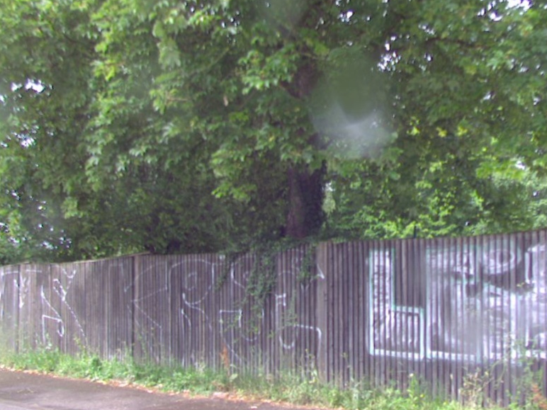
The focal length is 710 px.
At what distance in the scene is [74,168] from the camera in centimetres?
925

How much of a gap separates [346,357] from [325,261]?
1248 millimetres

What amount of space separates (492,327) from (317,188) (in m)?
4.73

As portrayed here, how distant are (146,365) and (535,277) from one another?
6.61 metres

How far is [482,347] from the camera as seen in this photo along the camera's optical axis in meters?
7.54

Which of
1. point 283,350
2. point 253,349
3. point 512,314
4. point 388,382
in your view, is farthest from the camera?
point 253,349

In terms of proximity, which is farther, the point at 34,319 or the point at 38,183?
the point at 34,319

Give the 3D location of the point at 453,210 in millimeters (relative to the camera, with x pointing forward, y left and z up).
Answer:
(8584, -2207, -73)

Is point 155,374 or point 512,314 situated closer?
point 512,314

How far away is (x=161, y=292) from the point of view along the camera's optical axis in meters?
11.4

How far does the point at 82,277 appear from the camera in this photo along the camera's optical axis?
13.0 m

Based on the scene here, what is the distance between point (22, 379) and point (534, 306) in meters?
8.73

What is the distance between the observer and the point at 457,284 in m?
7.82

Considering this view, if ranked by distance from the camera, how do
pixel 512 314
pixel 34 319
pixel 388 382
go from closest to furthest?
pixel 512 314 < pixel 388 382 < pixel 34 319

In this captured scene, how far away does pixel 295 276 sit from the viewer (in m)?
9.45

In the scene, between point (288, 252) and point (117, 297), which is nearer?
point (288, 252)

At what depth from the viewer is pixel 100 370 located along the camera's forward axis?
11349 millimetres

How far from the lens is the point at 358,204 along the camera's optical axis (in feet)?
36.0

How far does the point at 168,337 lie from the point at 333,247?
3.54 m

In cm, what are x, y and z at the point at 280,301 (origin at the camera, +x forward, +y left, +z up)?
(956, -11, -129)

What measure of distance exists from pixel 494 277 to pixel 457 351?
93 cm

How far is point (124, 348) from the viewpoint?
11969mm

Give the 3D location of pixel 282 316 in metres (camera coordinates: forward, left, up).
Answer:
(9.57, -0.13, -1.48)
